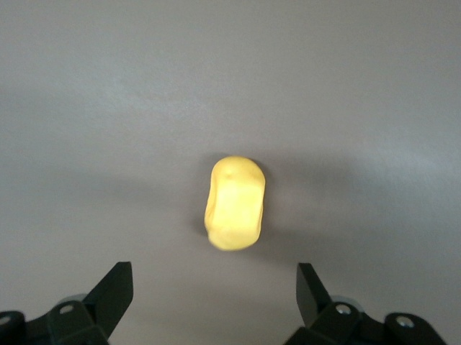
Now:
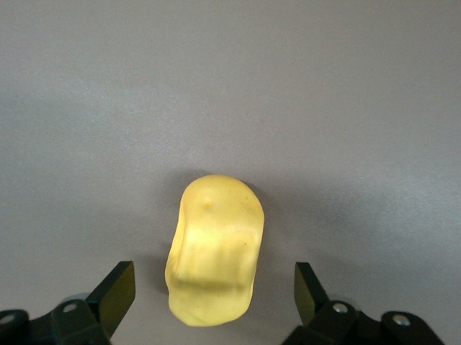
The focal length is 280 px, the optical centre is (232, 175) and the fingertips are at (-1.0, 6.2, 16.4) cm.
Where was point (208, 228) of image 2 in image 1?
[230, 190]
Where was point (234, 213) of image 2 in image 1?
[246, 180]
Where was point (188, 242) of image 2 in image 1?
[218, 199]
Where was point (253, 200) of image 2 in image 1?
[257, 171]
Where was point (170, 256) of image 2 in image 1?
[207, 209]
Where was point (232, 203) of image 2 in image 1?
[244, 173]
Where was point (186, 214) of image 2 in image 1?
[216, 182]
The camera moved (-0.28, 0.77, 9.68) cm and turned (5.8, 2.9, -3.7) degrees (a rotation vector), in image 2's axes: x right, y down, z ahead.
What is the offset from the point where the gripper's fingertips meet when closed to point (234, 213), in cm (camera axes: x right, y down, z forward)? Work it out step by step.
Same point in image 1: (246, 180)
Lens distortion: small
Corrected for the turn = (246, 180) rotated by (-5.8, -2.9, 3.7) degrees = (231, 209)
Disparity in y = 209 - 213 = -4 px, too small to triangulate
Depth by eye ≈ 14.7 cm
Right of the camera = (x - centre x) × depth / focal length = (234 - 232) × 14.7 / 280 = 0.1 cm
Down from the camera = (y - centre y) × depth / focal length = (213 - 175) × 14.7 / 280 = 2.0 cm
Offset = (right, down, depth) - fingertips = (0.1, 2.0, 14.7) - (-1.0, 6.2, 16.4) = (1.1, -4.2, -1.7) cm
Is that point where the fingertips would close? no
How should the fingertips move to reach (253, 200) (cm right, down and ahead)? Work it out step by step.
Same point in image 1: (257, 171)
Lens distortion: small
Corrected for the turn = (257, 171) rotated by (-5.8, -2.9, 3.7) degrees = (242, 201)
Disparity in x = 242 - 253 = -11 px
Pixels from centre = 242 - 232 = 10 px
Depth = (focal length × move right - pixels from centre × move ahead) / disparity = (280 × (-0.28) - 10 × 9.68) / (-11) = (-78.4 - 96.8) / (-11) = -175.2 / (-11) = 15.9 cm
Right of the camera = (x - centre x) × depth / focal length = (253 - 232) × 15.9 / 280 = 1.2 cm
Down from the camera = (y - centre y) × depth / focal length = (200 - 175) × 15.9 / 280 = 1.4 cm
Offset = (right, down, depth) - fingertips = (1.2, 1.4, 15.9) - (-1.0, 6.2, 16.4) = (2.2, -4.8, -0.5) cm
Is that point where the fingertips would close? no
